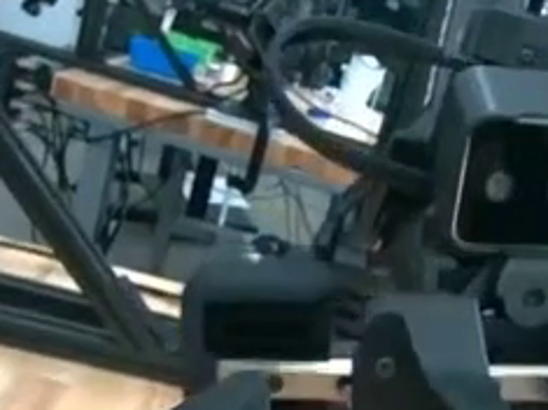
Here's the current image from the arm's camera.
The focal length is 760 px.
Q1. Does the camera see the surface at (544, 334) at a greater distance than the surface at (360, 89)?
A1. No.

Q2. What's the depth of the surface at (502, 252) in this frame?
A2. 0.215 m.

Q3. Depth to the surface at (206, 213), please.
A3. 3.008 m.

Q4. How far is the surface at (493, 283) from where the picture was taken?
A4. 0.209 m.

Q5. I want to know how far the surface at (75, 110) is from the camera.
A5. 1.574 m.

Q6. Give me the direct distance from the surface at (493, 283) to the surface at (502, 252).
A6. 0.011 m.

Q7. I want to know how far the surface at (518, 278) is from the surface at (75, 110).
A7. 1.448 m.

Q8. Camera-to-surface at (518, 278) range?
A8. 0.207 m.

